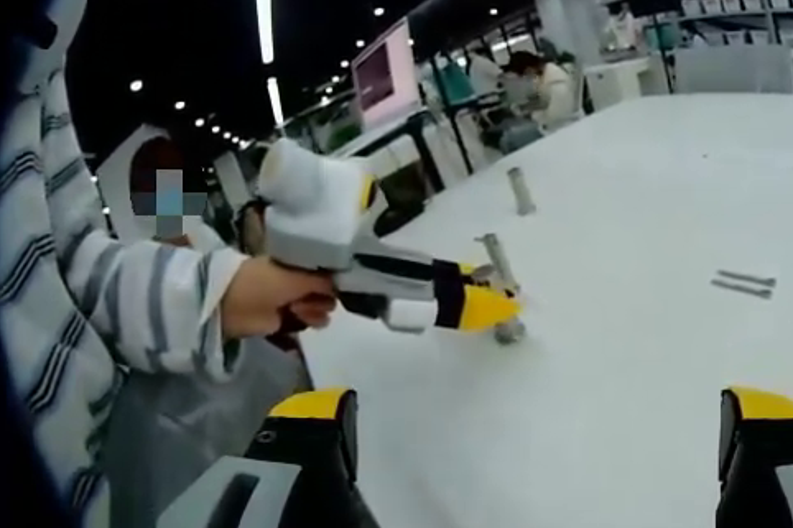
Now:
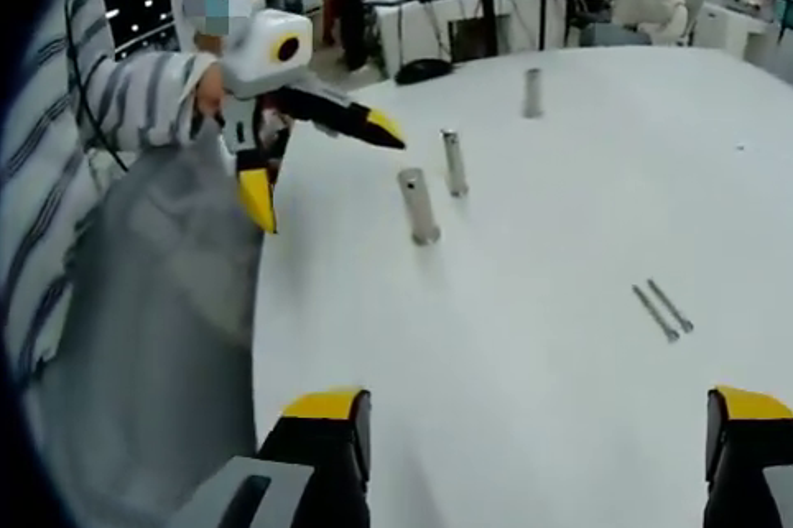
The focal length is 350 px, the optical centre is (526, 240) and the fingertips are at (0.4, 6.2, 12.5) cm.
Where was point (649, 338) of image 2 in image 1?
[752, 305]
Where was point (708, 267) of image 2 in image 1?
[751, 239]
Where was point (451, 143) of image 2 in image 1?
[493, 245]
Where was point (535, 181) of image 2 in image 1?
[574, 254]
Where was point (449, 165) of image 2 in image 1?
[500, 265]
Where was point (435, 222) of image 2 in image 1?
[515, 318]
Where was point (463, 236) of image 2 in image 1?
[544, 322]
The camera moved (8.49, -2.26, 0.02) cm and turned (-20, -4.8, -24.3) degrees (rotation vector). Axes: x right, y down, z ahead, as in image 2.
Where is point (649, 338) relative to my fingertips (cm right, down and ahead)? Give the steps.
Match in image 1: (752, 305)
Lens distortion: too large to triangulate
Depth by eye ≈ 21.9 cm
Right of the camera ≈ 8.2 cm
Down from the camera ≈ 6.5 cm
From the fingertips = (right, down, depth) - fingertips = (8.2, 6.5, 21.9) - (0.4, 6.2, 12.5) = (7.8, 0.3, 9.4) cm
Would closing now pinch that exact spot? no
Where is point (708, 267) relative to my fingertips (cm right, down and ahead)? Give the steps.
Match in image 1: (751, 239)
Lens distortion: too large to triangulate
Depth by eye ≈ 26.2 cm
Right of the camera ≈ 15.0 cm
Down from the camera ≈ 2.2 cm
From the fingertips = (right, down, depth) - fingertips = (15.0, 2.2, 26.2) - (0.4, 6.2, 12.5) = (14.6, -4.0, 13.7) cm
Would closing now pinch that exact spot? no
